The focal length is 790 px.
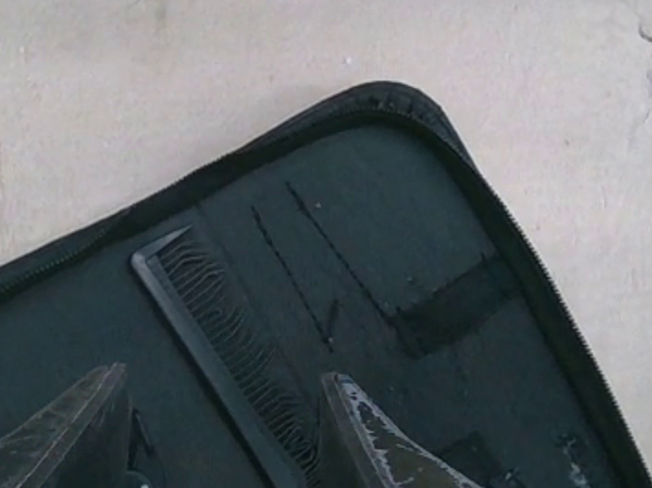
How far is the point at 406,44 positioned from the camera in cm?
31.4

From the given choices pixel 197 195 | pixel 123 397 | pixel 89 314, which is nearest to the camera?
pixel 123 397

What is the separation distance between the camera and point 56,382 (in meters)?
0.23

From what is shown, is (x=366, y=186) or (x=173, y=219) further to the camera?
(x=366, y=186)

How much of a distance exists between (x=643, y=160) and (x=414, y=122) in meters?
0.12

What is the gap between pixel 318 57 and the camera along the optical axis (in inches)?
11.65

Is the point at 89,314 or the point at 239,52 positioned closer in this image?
the point at 89,314

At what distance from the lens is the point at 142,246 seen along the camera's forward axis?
244 mm

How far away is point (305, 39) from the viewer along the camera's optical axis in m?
0.29

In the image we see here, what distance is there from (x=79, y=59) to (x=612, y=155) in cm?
22.1

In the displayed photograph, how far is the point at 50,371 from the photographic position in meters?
0.23

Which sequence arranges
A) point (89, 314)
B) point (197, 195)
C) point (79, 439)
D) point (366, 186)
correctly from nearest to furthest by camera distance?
point (79, 439) < point (89, 314) < point (197, 195) < point (366, 186)

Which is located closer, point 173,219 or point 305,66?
point 173,219

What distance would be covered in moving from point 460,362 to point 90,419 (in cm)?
18.8

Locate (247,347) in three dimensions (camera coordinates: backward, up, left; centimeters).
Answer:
(-25.1, -3.3, 2.6)

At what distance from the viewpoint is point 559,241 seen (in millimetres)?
322

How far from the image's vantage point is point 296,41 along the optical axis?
0.29m

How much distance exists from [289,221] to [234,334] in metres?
0.04

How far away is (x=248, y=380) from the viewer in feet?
0.82

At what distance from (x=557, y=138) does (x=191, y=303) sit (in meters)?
0.17

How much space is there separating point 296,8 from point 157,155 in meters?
0.08

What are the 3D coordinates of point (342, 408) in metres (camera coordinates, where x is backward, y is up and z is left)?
(-0.121, -0.025, -0.002)

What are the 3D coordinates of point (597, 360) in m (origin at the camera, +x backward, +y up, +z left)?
(-0.317, -0.046, -0.106)
